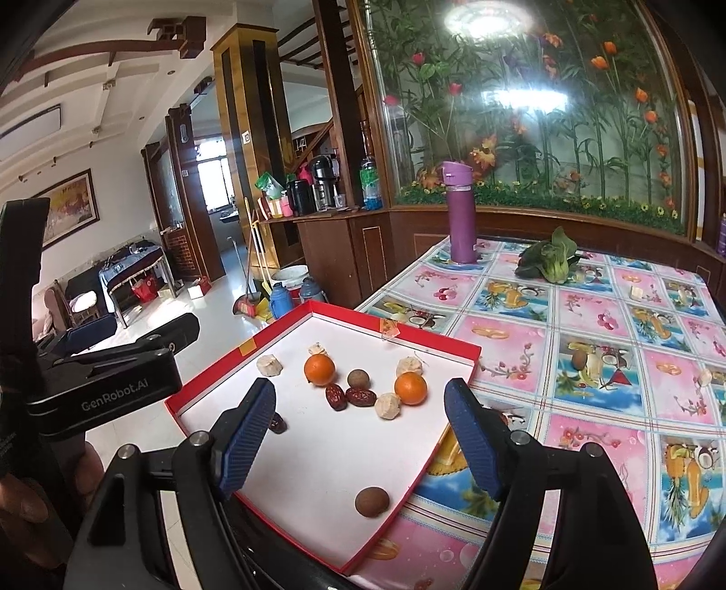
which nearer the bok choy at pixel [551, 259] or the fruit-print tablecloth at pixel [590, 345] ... The fruit-print tablecloth.
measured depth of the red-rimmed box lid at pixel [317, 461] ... 0.7 ft.
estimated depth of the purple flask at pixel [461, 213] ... 1.8 ft.
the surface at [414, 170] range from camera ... 4.7 ft.
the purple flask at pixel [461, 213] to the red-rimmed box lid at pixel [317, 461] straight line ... 1.7 ft.
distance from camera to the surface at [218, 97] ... 5.5 ft.
